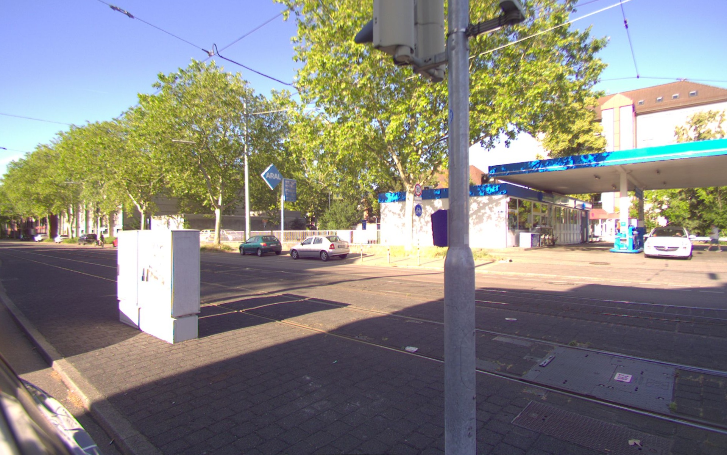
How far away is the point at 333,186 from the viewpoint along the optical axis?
58326mm

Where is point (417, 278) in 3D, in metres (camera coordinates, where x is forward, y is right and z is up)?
(11.56, 1.82, -1.56)

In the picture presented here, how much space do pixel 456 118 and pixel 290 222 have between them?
5584 cm

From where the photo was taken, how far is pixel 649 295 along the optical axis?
27.3 feet

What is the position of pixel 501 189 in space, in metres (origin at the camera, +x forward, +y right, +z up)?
(22.75, 8.65, 2.18)

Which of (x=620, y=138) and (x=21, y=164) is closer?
(x=620, y=138)

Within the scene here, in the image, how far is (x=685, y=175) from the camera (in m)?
23.3

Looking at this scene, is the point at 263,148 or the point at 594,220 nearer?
the point at 263,148

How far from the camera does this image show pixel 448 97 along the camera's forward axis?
190 cm

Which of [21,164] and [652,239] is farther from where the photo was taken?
[21,164]

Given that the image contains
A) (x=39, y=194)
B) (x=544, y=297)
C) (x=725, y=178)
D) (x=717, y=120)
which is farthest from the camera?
(x=39, y=194)

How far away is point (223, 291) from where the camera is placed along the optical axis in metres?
9.05

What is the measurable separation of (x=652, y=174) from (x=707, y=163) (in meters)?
3.67

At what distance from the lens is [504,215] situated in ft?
74.7

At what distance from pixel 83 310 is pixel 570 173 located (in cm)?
2385

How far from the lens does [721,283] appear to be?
35.6 feet

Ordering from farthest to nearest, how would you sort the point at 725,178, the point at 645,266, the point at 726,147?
the point at 725,178 > the point at 726,147 > the point at 645,266

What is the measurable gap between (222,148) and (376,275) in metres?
25.4

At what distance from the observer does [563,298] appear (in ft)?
24.5

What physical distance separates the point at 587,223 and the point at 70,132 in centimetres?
6474

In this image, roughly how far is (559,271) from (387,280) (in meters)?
7.67

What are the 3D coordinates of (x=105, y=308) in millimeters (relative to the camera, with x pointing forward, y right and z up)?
(6981, -4667, -1476)

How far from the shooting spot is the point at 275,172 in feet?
102
